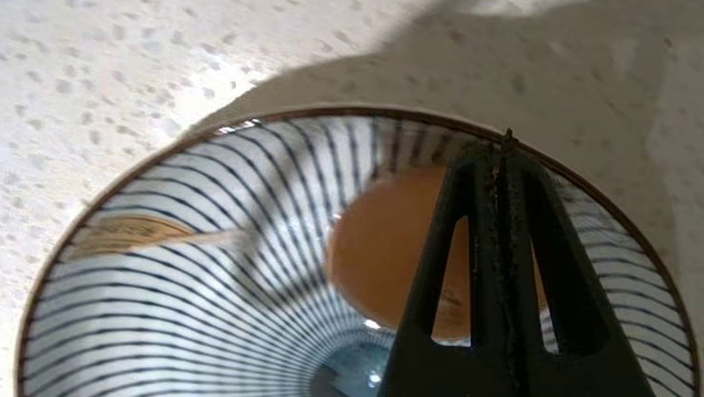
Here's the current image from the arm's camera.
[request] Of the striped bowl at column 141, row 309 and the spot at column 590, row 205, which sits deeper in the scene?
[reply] the striped bowl at column 141, row 309
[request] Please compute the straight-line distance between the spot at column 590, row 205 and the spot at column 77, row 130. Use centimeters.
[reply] about 13.4 cm
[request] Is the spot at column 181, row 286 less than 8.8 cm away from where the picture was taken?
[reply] no
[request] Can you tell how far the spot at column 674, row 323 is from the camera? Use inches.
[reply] about 5.8 in
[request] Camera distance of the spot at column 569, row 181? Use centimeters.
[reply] about 13.9 cm
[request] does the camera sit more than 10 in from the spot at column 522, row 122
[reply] no
